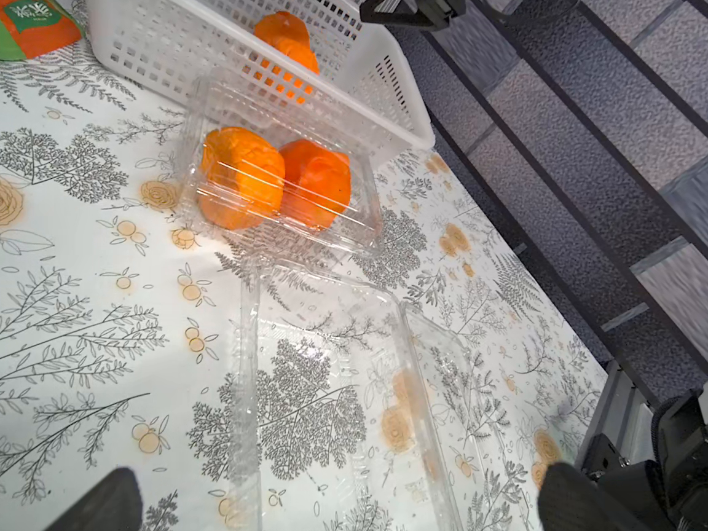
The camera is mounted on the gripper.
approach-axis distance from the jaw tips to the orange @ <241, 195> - 21.9 cm.
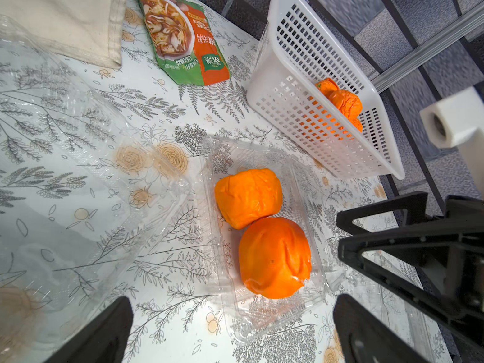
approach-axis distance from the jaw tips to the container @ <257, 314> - 8.4 cm.
